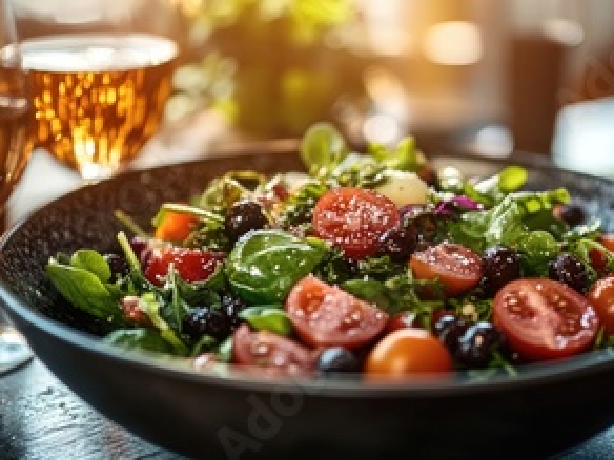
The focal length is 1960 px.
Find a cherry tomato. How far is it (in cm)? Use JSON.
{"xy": [543, 318], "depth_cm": 73.1}
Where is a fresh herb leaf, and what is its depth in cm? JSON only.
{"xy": [270, 265], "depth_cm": 75.5}
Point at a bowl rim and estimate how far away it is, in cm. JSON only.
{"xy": [354, 385], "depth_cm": 64.2}
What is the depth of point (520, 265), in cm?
78.9
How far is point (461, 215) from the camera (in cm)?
83.6
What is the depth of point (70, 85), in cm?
90.9
